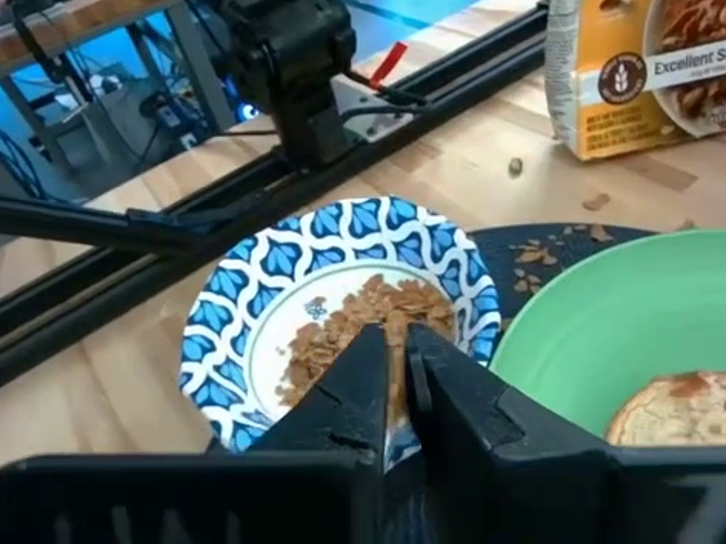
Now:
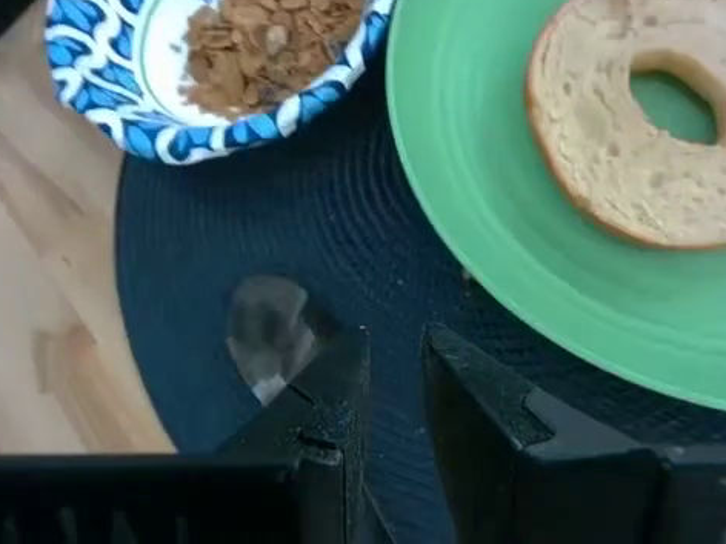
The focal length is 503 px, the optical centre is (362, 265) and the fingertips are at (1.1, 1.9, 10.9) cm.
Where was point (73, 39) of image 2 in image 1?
[205, 337]
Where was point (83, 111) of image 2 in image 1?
[201, 406]
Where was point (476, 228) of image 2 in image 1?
out of view
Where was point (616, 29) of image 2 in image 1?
[683, 429]
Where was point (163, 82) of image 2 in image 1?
[265, 380]
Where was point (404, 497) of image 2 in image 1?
out of view
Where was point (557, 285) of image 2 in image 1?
out of view
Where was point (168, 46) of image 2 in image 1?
[274, 348]
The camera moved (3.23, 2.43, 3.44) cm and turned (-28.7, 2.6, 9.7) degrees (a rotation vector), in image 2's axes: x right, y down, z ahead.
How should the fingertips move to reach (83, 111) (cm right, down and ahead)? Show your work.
In image 1: (201, 406)
Lens distortion: small
With the camera's turn undone = (201, 406) rotated by (28.7, -2.6, -9.7) degrees = (184, 177)
Shift in x = 184 - 83 = 101 px
Pixels from centre = 184 - 362 = -178 px
Depth = (focal length × move right - pixels from centre × move ahead) / shift = (503 × 3.23 - (-178) × 3.44) / 101 = (1624.69 - (-612.32)) / 101 = 2237.01 / 101 = 22.1 cm
Right of the camera ≈ -12.4 cm
Down from the camera ≈ -6.9 cm
Offset = (right, down, depth) - fingertips = (-12.4, -6.9, 22.1) - (1.1, 1.9, 10.9) = (-13.5, -8.8, 11.2) cm
Between the fingers? no
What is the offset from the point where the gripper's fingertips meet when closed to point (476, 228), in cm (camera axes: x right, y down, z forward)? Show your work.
In image 1: out of view, so can't triangulate
Depth by eye ≈ 18.7 cm
Right of the camera = (x - centre x) × depth / focal length = (476 - 362) × 18.7 / 503 = 4.2 cm
Down from the camera = (y - centre y) × depth / focal length = (228 - 265) × 18.7 / 503 = -1.4 cm
Offset = (right, down, depth) - fingertips = (4.2, -1.4, 18.7) - (1.1, 1.9, 10.9) = (3.1, -3.3, 7.8) cm
Between the fingers? no
